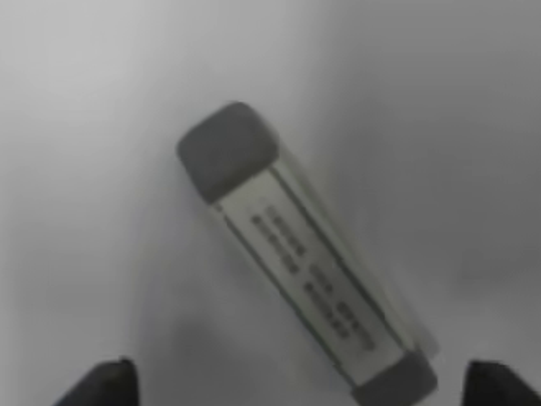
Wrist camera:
Operator: Please report the distance between the lens and pixel (163, 120).
(a) 6 inches (b) 11 inches
Robot: (a)
Operator: Give me the depth of pixel (295, 179).
(a) 2 inches (b) 6 inches (c) 9 inches (d) 4 inches
Robot: (b)
Operator: In this picture, how far from the camera is pixel (265, 326)?
(a) 9 inches (b) 6 inches (c) 5 inches (d) 3 inches
Robot: (b)
Operator: Let me know the depth of pixel (415, 61).
(a) 6 inches (b) 12 inches
Robot: (a)
